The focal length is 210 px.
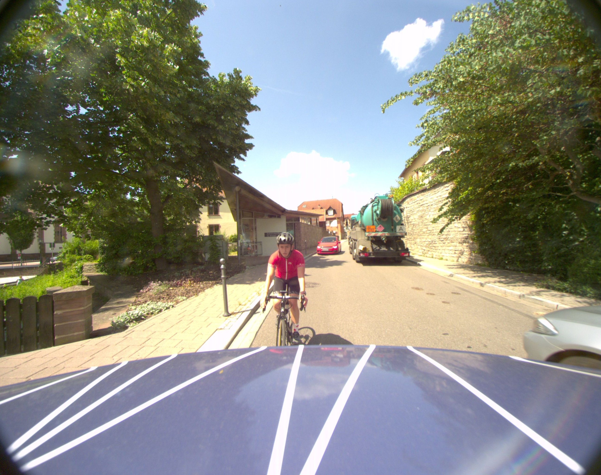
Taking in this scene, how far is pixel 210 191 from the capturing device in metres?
14.9

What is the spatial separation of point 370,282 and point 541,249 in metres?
4.98

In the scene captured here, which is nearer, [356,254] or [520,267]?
[520,267]

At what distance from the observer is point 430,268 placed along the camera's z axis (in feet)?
30.4

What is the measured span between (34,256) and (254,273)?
61504mm

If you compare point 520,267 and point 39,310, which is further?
point 520,267

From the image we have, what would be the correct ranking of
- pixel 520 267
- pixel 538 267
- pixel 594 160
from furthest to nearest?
pixel 520 267 > pixel 538 267 > pixel 594 160

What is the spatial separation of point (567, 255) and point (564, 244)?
0.97 ft

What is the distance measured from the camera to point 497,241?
7.44 metres

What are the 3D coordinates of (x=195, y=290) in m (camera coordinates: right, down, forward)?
(-3.16, 1.50, 6.25)

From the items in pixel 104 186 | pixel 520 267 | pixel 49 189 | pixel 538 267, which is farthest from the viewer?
pixel 104 186

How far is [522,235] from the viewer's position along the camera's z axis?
6.74 m

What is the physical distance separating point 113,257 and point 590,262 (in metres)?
16.2

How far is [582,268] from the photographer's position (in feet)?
15.3

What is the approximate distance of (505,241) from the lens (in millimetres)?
7250

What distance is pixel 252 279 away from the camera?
773 centimetres

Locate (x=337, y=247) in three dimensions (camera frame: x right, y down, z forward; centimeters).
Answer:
(288, 59, 1674)

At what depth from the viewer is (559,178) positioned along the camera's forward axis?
5.05 metres

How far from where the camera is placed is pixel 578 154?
5.02 meters

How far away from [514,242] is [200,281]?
35.1 ft

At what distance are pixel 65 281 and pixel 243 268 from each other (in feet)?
41.7

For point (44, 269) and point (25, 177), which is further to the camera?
point (44, 269)

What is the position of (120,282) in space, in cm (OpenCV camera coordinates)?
(-776, 183, 905)
